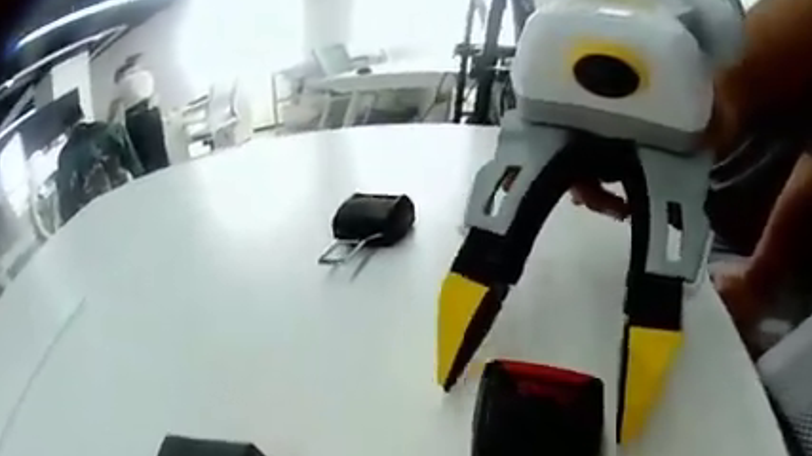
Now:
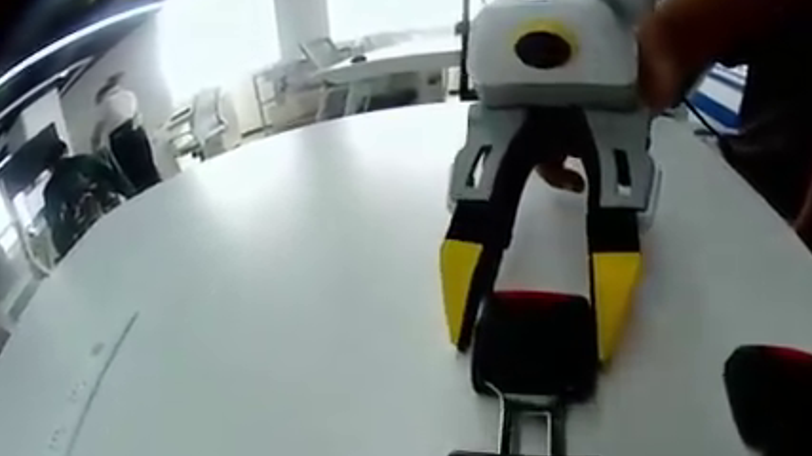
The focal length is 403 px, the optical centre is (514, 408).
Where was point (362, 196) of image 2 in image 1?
[267, 212]
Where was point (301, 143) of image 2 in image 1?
[258, 154]
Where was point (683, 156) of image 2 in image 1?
hidden
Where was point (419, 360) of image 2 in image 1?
[229, 359]
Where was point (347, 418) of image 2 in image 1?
[169, 399]
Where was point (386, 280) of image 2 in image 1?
[241, 290]
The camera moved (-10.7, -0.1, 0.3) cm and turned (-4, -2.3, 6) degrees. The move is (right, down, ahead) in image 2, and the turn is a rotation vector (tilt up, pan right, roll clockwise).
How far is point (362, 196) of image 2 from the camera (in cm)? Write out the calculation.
Same point in image 1: (267, 212)
Lens distortion: too large to triangulate
Depth ≈ 27.8 cm
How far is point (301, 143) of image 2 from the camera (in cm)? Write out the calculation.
Same point in image 1: (258, 154)
Lens distortion: too large to triangulate
Depth ≈ 39.6 cm
